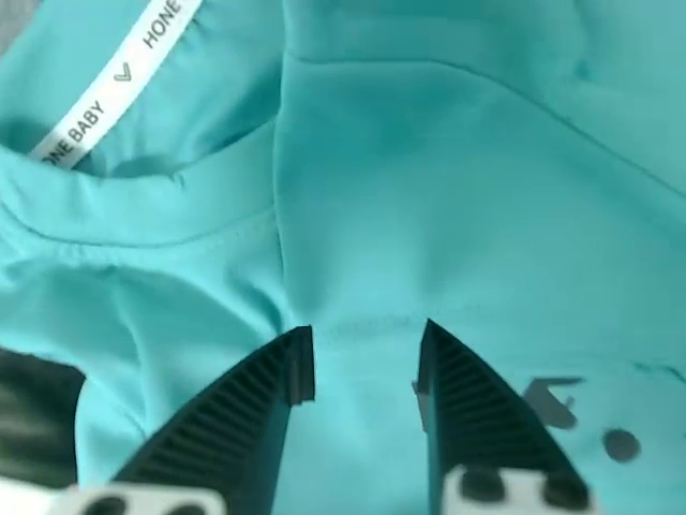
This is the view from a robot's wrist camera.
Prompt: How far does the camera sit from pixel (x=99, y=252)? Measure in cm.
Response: 14.7

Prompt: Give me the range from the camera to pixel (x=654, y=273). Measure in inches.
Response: 5.5

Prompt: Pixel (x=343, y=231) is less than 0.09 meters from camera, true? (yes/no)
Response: No

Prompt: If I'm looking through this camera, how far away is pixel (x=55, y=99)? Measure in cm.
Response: 13.4

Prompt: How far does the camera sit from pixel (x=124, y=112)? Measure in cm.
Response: 13.4

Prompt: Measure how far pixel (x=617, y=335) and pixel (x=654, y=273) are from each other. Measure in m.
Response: 0.021

